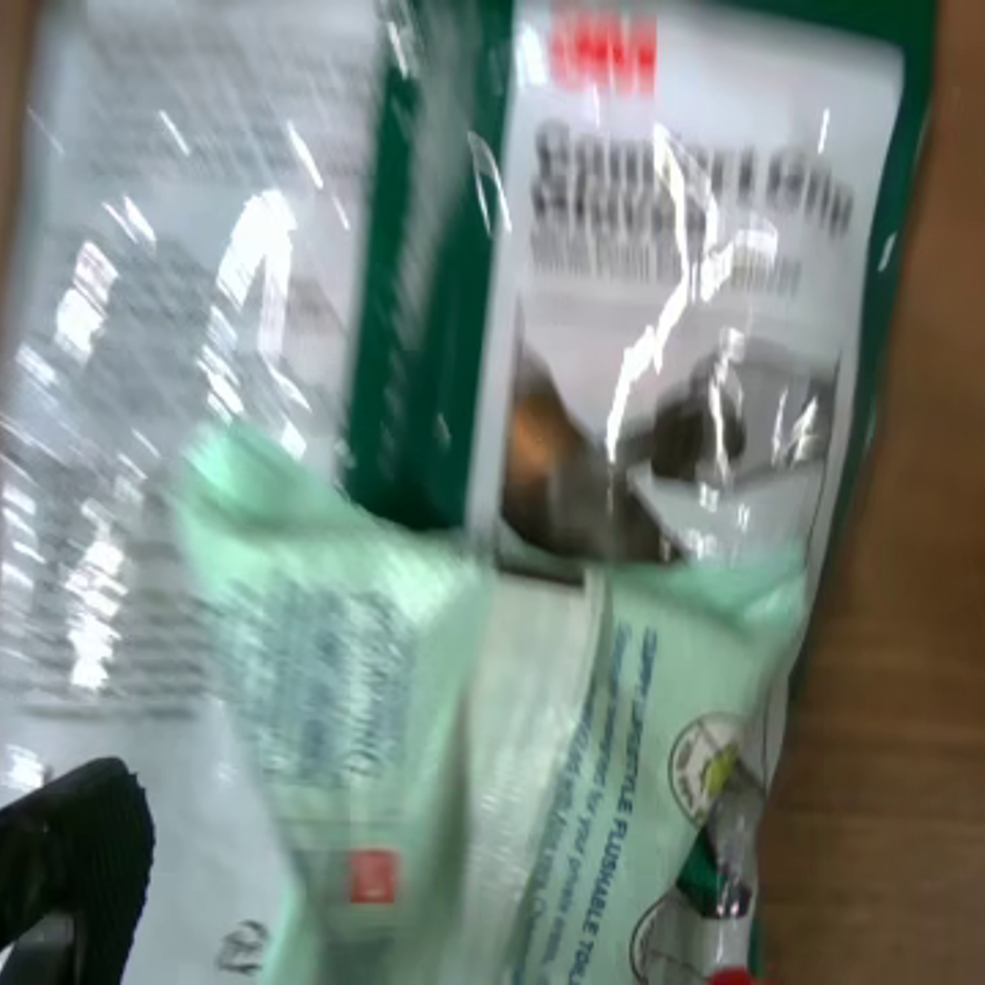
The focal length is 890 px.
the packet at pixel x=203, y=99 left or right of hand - left
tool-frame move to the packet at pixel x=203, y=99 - left: 6.2 cm / up: 6.7 cm / forward: 7.6 cm
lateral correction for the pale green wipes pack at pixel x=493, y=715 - left
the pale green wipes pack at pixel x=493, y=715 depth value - 10.7 cm
